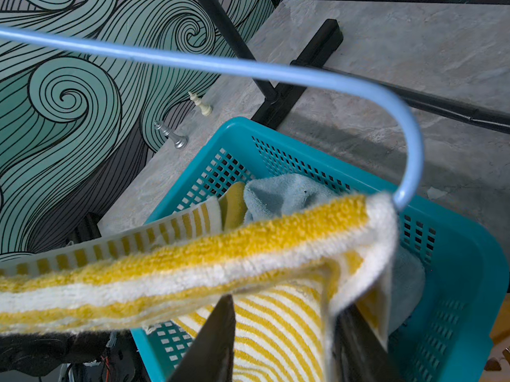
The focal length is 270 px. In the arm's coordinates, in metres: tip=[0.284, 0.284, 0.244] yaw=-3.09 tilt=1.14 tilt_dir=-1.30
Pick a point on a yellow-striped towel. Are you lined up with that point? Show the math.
Yellow-striped towel: at (295, 265)
Going straight down, the gripper lands at: (383, 347)
Gap right in the picture ≈ 0.011 m (measured in the arm's xy plane; from this camera angle, the point appears left of the landing spot)
Gap up in the picture ≈ 0.009 m
Picture right, in the arm's axes = (cos(yaw), sin(yaw)) = (cos(-3.09), sin(-3.09)) = (-0.999, -0.052)
Picture up, in the arm's axes = (-sin(yaw), cos(yaw)) = (0.052, -0.999)
Move = gap right × picture right + gap up × picture up = 0.011 × (-0.999, -0.052) + 0.009 × (0.052, -0.999) = (-0.011, -0.010) m
Target = tip + move = (0.284, 0.284) + (-0.011, -0.010) = (0.273, 0.274) m
Distance to move = √((-0.011)² + (-0.010)²) = 0.015 m
Lined up (within 0.02 m)? 0.015 < 0.02, so yes
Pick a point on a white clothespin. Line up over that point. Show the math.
White clothespin: at (508, 375)
Going straight down, the gripper lands at: (383, 347)
Gap right in the picture ≈ 0.095 m
Gap up in the picture ≈ -0.020 m
Picture right, in the arm's axes = (cos(yaw), sin(yaw)) = (cos(-3.09), sin(-3.09)) = (-0.999, -0.052)
Picture up, in the arm's axes = (-sin(yaw), cos(yaw)) = (0.052, -0.999)
Move = gap right × picture right + gap up × picture up = 0.095 × (-0.999, -0.052) + (-0.020) × (0.052, -0.999) = (-0.096, 0.015) m
Target = tip + move = (0.284, 0.284) + (-0.096, 0.015) = (0.188, 0.299) m
Distance to move = √((-0.096)² + 0.015²) = 0.097 m
Lined up before the move (within 0.02 m)? 0.097 ≥ 0.02, so no
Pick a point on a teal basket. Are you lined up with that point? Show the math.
Teal basket: at (440, 345)
Going straight down, the gripper lands at: (383, 347)
Gap right in the picture ≈ 0.050 m
Gap up in the picture ≈ -0.004 m
Picture right, in the arm's axes = (cos(yaw), sin(yaw)) = (cos(-3.09), sin(-3.09)) = (-0.999, -0.052)
Picture up, in the arm's axes = (-sin(yaw), cos(yaw)) = (0.052, -0.999)
Move = gap right × picture right + gap up × picture up = 0.050 × (-0.999, -0.052) + (-0.004) × (0.052, -0.999) = (-0.050, 0.001) m
Target = tip + move = (0.284, 0.284) + (-0.050, 0.001) = (0.234, 0.285) m
Distance to move = √((-0.050)² + 0.001²) = 0.050 m
Lined up (within 0.02 m)? 0.050 ≥ 0.02, so no
